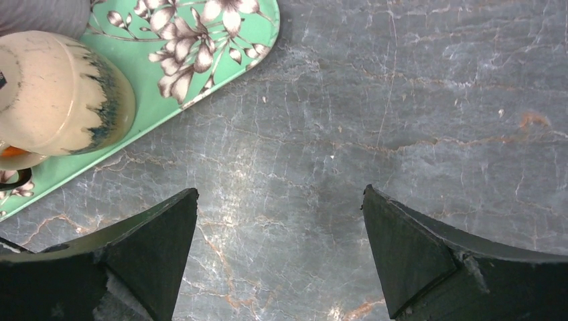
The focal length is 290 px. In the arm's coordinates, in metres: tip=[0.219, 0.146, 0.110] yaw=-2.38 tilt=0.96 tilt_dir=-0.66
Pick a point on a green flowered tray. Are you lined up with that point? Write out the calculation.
Green flowered tray: pixel (182, 45)
Where the gripper would land, going straight down: (305, 187)
Error right in the image ~ -0.116 m
Error up in the image ~ 0.136 m
Image right, in the arm's axes = (cos(yaw), sin(yaw)) = (cos(-2.38), sin(-2.38)) = (-0.724, -0.690)
Image up, in the arm's axes = (-sin(yaw), cos(yaw)) = (0.690, -0.724)
Move = error right * image right + error up * image up = -0.116 * (-0.724, -0.690) + 0.136 * (0.690, -0.724) = (0.178, -0.018) m
Target = tip + move = (0.219, 0.146) + (0.178, -0.018) = (0.397, 0.128) m
Length of the move = sqrt(0.178**2 + (-0.018)**2) = 0.179 m
Lined up (within 0.02 m)? 0.179 >= 0.02, so no
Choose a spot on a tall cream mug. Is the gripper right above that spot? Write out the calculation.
Tall cream mug: pixel (67, 101)
Where the gripper would land, going straight down: (305, 187)
Error right in the image ~ -0.168 m
Error up in the image ~ 0.065 m
Image right, in the arm's axes = (cos(yaw), sin(yaw)) = (cos(-2.38), sin(-2.38)) = (-0.724, -0.690)
Image up, in the arm's axes = (-sin(yaw), cos(yaw)) = (0.690, -0.724)
Move = error right * image right + error up * image up = -0.168 * (-0.724, -0.690) + 0.065 * (0.690, -0.724) = (0.166, 0.069) m
Target = tip + move = (0.219, 0.146) + (0.166, 0.069) = (0.385, 0.215) m
Length of the move = sqrt(0.166**2 + 0.069**2) = 0.180 m
Lined up (within 0.02 m)? 0.180 >= 0.02, so no
